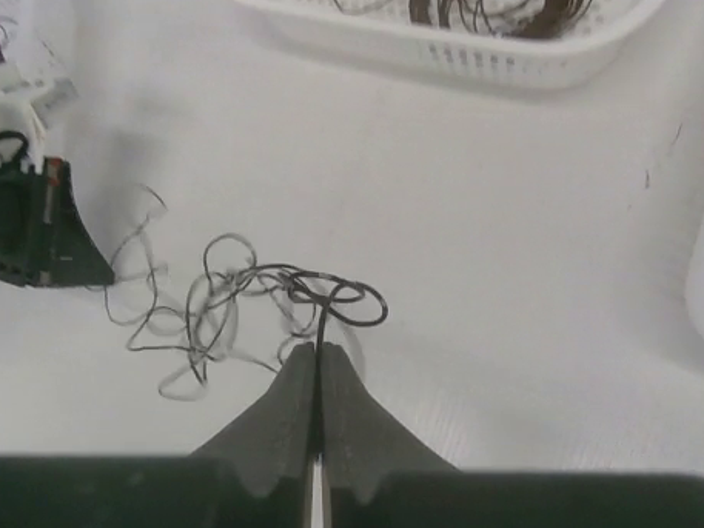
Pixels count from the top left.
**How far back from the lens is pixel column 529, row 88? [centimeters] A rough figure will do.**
48 centimeters

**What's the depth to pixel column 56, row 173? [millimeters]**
432 millimeters

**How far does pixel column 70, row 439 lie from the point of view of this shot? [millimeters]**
497 millimeters

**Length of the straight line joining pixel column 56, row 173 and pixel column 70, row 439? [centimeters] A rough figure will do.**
23 centimeters

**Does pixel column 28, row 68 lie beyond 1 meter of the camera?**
No

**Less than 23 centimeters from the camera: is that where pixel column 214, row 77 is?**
No

